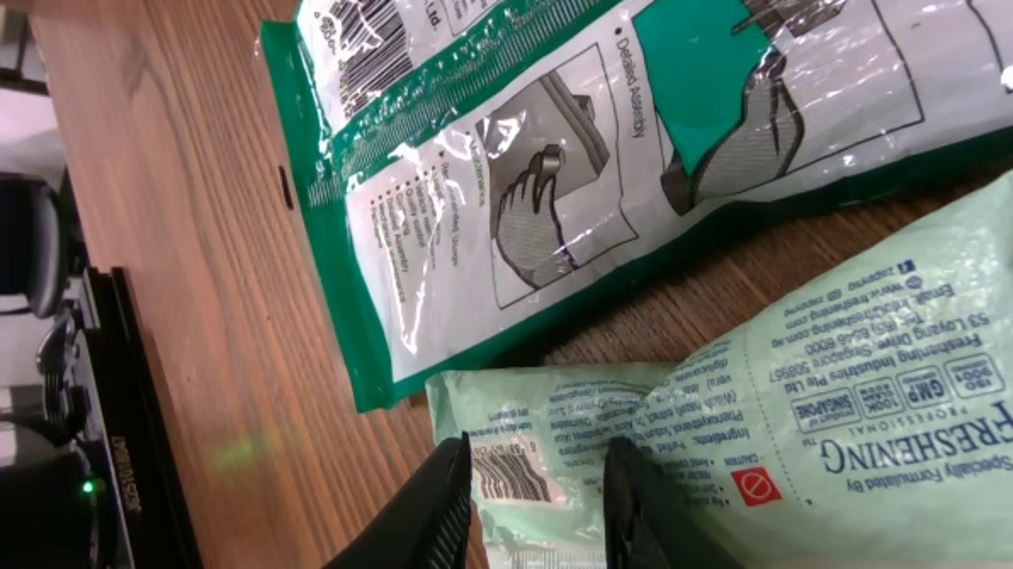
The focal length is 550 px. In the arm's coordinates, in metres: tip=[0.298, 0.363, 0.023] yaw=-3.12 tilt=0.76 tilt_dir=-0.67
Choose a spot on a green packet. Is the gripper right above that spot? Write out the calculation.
Green packet: pixel (556, 112)
Where the gripper would land: (586, 441)
Offset right in the picture ≈ -0.013 m
Offset up in the picture ≈ 0.068 m
Picture right, in the arm's axes = (cos(yaw), sin(yaw)) = (cos(-3.12), sin(-3.12)) = (-1.000, -0.022)
Picture up, in the arm's axes = (-sin(yaw), cos(yaw)) = (0.022, -1.000)
Move = offset right × picture right + offset up × picture up = -0.013 × (-1.000, -0.022) + 0.068 × (0.022, -1.000) = (0.014, -0.068) m
Goal = tip + move = (0.298, 0.363) + (0.014, -0.068) = (0.312, 0.295) m
Length of the move = √(0.014² + (-0.068)²) = 0.069 m
Lined up (within 0.02 m)? 0.069 ≥ 0.02, so no
